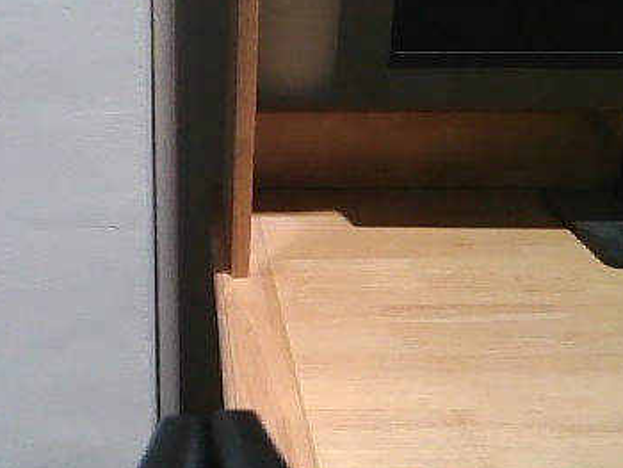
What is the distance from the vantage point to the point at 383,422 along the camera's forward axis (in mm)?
527

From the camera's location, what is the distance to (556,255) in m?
0.781

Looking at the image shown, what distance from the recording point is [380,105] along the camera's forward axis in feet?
3.075

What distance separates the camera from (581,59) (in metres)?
0.745

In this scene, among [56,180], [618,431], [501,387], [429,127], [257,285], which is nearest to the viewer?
[618,431]

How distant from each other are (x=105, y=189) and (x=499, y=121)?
0.434 metres

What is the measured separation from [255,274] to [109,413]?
174 millimetres

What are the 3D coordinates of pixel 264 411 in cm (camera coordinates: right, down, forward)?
(-2.8, 10.7, 52.7)

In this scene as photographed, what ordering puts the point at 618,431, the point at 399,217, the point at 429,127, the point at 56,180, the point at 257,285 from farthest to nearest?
1. the point at 429,127
2. the point at 399,217
3. the point at 257,285
4. the point at 56,180
5. the point at 618,431

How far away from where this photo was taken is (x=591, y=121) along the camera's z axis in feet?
3.049

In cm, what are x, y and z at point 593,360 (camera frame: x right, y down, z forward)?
(18.4, 8.4, 61.5)

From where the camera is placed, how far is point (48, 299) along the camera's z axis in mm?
688

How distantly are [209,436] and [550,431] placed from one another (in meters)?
0.458

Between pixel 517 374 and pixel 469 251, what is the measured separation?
203 millimetres

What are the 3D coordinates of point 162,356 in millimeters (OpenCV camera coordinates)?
(-124, 103, 732)

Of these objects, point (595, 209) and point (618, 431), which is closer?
point (618, 431)

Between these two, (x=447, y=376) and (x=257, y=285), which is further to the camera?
(x=257, y=285)

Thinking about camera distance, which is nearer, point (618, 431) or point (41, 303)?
point (618, 431)

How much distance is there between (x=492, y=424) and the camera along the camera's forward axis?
53.6 centimetres

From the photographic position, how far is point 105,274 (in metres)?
0.686

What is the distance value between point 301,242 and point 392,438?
0.974 ft

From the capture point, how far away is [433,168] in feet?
3.046

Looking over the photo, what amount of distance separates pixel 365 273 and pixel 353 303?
0.060 meters
